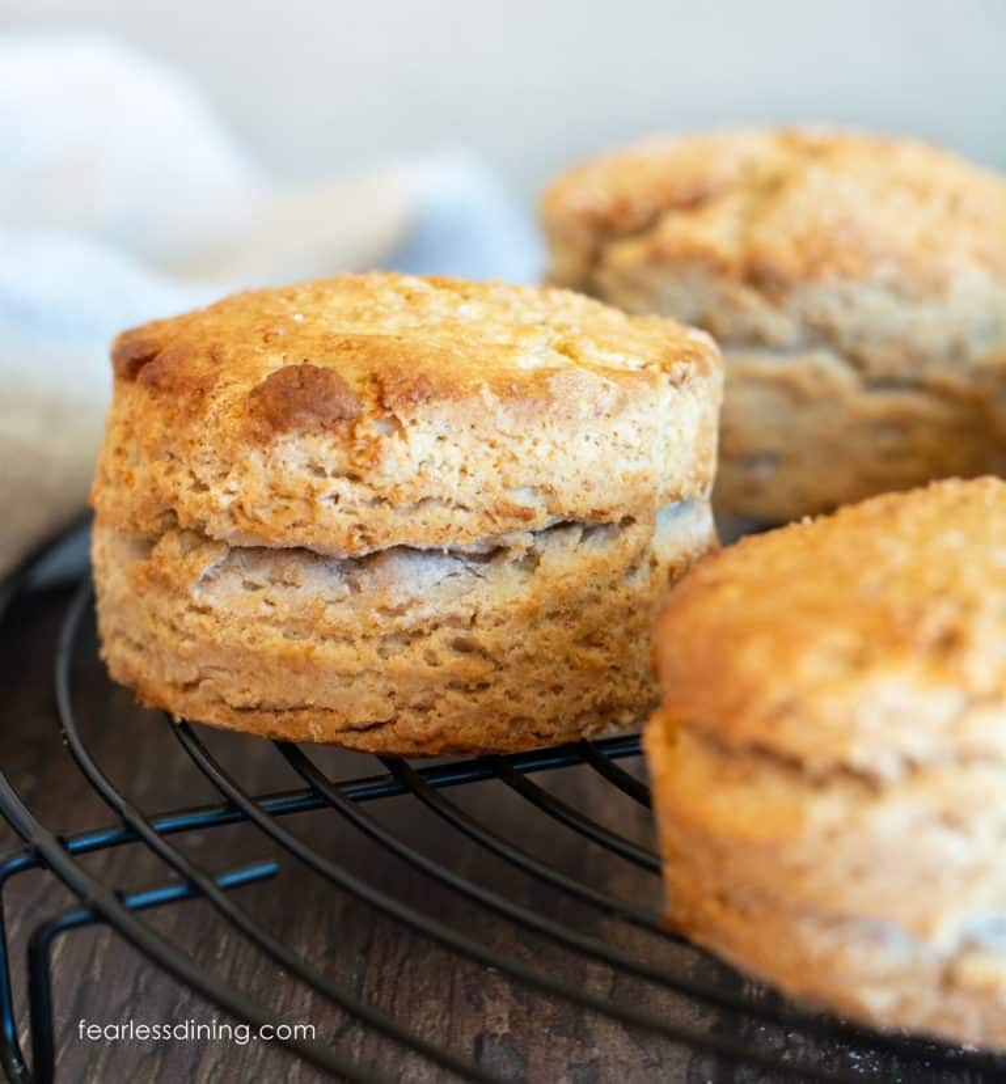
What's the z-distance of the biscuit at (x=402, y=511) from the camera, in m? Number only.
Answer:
0.209
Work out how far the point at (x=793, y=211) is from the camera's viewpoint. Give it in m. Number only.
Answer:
0.279
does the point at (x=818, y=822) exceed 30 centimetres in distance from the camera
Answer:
no
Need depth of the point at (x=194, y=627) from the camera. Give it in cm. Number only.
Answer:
21.7
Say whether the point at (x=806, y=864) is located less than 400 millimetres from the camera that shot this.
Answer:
yes
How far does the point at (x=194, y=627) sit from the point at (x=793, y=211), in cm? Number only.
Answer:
10.9
